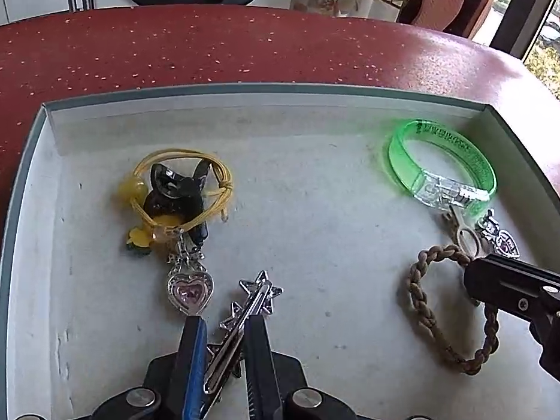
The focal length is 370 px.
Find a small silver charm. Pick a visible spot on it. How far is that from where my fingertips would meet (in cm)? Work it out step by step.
Where the fingertips would meet: pixel (225, 328), depth ≈ 13.1 cm
Small silver charm: pixel (187, 283), depth ≈ 14.2 cm
Forward = object depth − fingertip depth = 14.2 − 13.1 = 1.1 cm
Right of the fingertips ≈ -1.5 cm
Down from the fingertips ≈ -1.5 cm
Total distance = √(forward² + right² + down²) = √(1.1² + (-1.5)² + (-1.5)²) = 2.4 cm
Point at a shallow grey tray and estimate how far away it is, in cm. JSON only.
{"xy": [84, 315], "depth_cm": 13.6}
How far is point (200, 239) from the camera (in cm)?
15.4
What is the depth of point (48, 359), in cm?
12.3
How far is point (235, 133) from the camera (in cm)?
19.3
